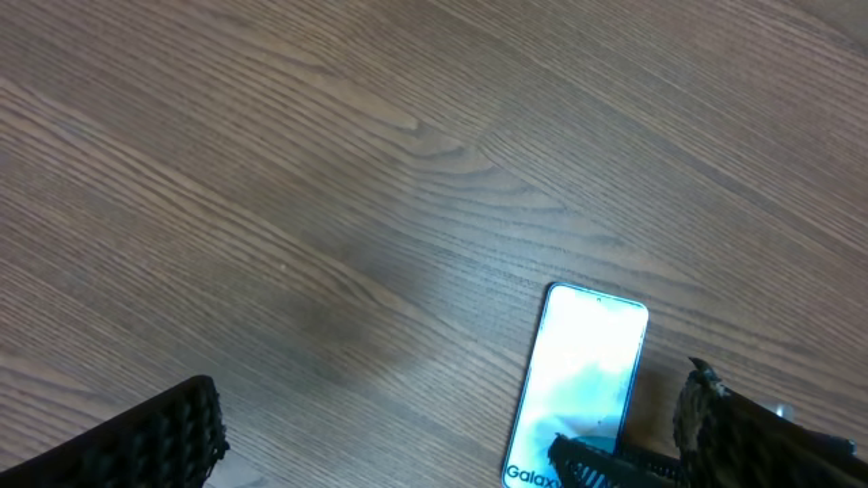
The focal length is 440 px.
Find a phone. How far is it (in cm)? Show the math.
Position in the image: (583, 366)
Edge pixels: (525, 382), (627, 408)
Span in the image = √((627 - 525)² + (408 - 382)²) = 105 px
Actual span ≈ 8.3 cm
Depth = focal length × actual span / span in the image = 440 × 8.3 / 105 = 34.8 cm
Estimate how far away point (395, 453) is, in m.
0.325
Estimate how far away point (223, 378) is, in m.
0.316
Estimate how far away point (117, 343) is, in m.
0.310
